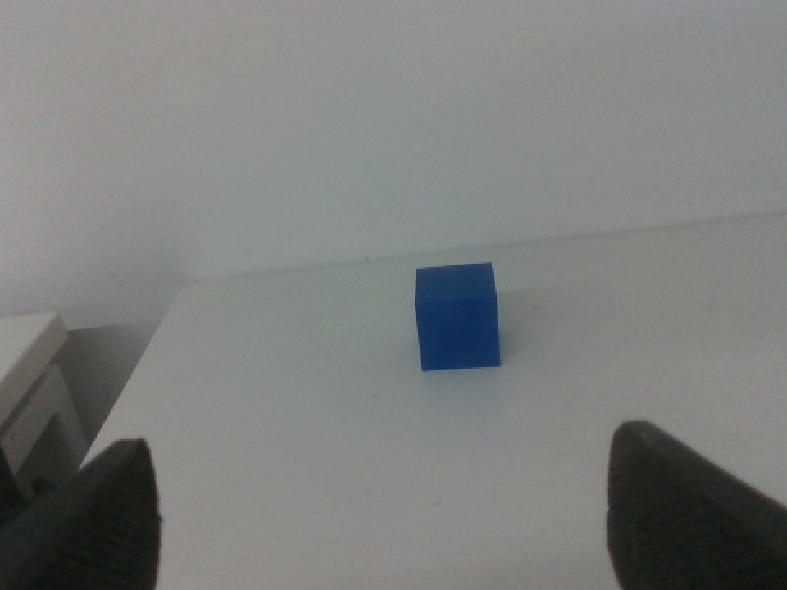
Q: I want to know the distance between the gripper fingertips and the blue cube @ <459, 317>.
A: 341 mm.
